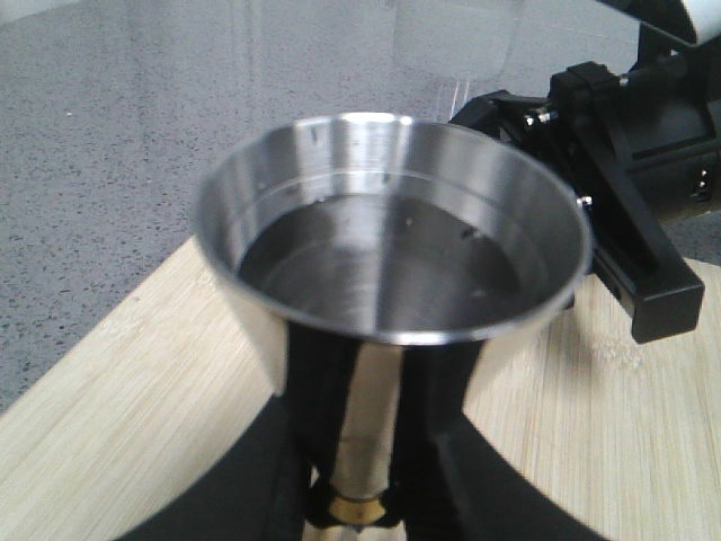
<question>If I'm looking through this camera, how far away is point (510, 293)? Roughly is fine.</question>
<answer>3 inches</answer>
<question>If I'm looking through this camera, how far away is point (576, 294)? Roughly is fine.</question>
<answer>10 inches</answer>
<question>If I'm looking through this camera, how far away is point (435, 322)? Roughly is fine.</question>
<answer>4 inches</answer>
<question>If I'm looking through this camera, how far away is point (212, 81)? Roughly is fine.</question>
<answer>17 inches</answer>
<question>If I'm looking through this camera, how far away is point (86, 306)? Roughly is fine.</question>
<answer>9 inches</answer>
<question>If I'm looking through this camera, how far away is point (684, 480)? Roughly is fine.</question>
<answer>7 inches</answer>
